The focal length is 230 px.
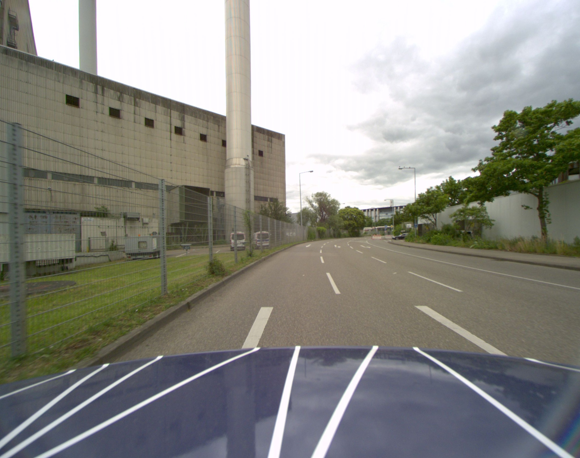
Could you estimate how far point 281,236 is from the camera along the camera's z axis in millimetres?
22378

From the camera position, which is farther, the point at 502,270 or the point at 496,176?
the point at 496,176

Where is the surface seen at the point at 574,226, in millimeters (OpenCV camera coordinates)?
(18148, -180, 13932)

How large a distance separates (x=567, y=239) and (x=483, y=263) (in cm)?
812

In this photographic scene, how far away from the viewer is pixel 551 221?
50.5 feet

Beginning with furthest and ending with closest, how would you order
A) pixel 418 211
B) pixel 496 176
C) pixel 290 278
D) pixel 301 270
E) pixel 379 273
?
pixel 418 211 > pixel 496 176 > pixel 301 270 > pixel 379 273 > pixel 290 278

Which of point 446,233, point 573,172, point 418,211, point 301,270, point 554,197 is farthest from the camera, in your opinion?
point 573,172

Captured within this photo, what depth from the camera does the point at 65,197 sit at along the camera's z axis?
36099 millimetres

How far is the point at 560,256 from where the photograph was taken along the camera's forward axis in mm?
11815

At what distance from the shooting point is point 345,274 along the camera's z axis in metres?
9.00

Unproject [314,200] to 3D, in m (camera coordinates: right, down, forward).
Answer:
(7.66, -8.71, 70.50)

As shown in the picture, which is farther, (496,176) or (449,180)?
(449,180)

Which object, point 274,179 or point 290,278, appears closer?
point 290,278

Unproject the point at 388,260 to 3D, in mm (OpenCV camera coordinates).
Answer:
(5916, 1860, 13492)

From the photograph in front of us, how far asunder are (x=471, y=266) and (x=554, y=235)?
10.5 m

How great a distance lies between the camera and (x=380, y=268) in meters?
10.3

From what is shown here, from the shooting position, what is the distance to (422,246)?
24.7 meters

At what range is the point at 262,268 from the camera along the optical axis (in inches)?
423

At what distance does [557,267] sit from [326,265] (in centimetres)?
969

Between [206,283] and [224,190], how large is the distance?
1936 inches

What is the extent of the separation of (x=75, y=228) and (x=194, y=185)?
20086 mm

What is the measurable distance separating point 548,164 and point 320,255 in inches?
597

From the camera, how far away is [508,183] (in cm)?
1368
